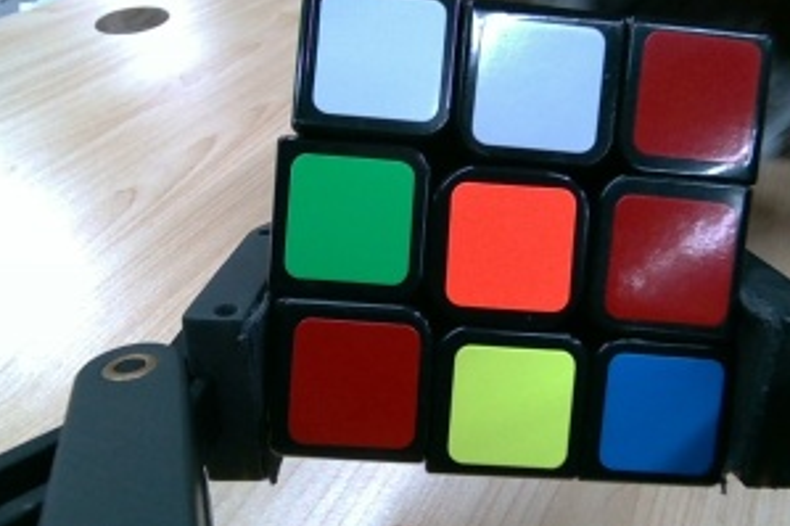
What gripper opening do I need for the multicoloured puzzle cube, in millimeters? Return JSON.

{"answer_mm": 61}

